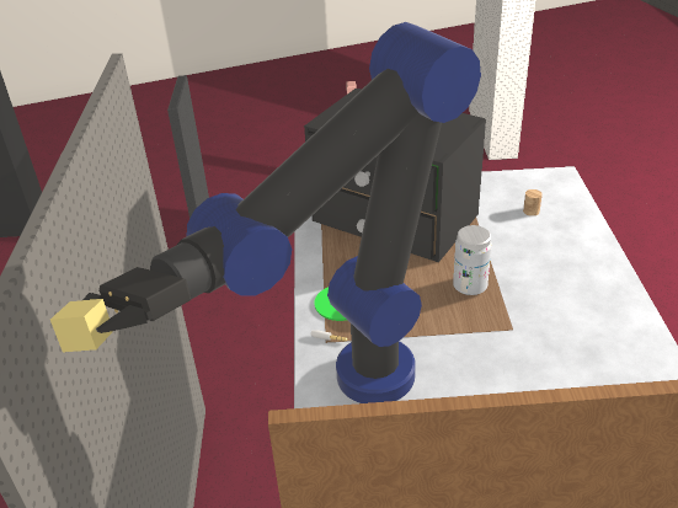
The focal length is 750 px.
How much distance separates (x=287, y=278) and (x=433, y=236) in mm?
1244

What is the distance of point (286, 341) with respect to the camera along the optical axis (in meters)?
2.32

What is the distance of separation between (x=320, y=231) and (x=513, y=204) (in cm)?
41.2

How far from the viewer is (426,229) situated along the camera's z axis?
1.36 meters

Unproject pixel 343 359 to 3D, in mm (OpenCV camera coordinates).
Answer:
(8, 166, 1171)

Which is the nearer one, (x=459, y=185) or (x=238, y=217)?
(x=238, y=217)

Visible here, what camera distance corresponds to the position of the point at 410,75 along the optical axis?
879 millimetres

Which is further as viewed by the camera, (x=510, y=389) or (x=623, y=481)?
(x=510, y=389)

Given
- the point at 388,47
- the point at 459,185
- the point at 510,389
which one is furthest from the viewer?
the point at 459,185

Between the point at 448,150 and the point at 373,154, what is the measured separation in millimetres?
422

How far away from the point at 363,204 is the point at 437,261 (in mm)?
177

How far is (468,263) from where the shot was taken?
128.1 cm

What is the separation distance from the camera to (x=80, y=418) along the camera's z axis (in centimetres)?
111.6

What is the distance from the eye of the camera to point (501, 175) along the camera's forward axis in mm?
1650

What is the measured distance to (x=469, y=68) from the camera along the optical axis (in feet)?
2.93

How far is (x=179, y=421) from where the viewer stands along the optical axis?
1768 mm

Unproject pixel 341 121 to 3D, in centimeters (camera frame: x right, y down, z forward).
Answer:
(0.4, -16.2, 90.8)

